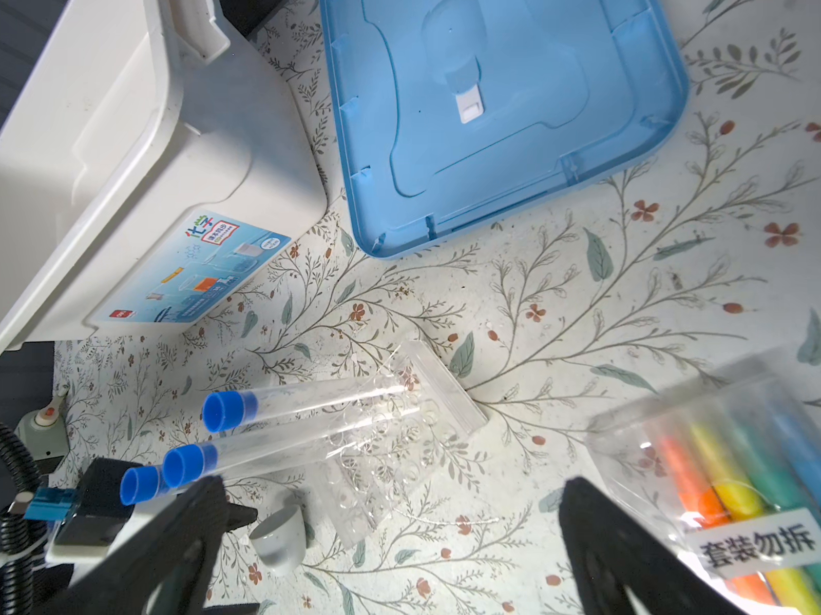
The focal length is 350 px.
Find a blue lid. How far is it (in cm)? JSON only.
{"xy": [571, 78], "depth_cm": 24.2}
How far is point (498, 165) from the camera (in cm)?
26.1
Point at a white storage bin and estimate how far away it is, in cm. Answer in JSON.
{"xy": [153, 184], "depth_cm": 22.7}
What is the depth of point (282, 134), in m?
0.314
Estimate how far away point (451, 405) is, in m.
0.257
